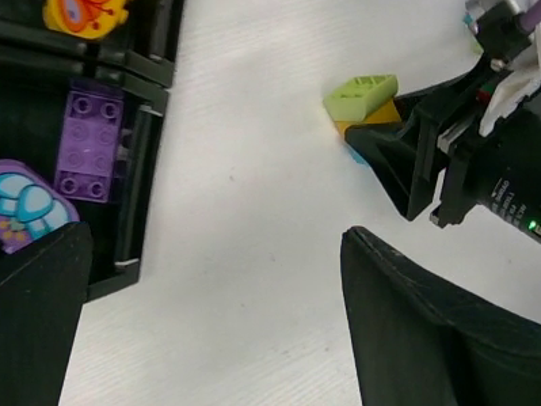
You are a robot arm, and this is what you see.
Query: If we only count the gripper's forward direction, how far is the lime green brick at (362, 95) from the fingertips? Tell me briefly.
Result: Still 184 mm.
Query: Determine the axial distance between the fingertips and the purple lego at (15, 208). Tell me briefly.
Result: 88 mm in the pointing direction.
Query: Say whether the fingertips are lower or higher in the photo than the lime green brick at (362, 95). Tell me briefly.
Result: In the photo, the fingertips appear lower than the lime green brick at (362, 95).
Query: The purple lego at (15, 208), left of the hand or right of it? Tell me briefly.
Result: Hmm, left.
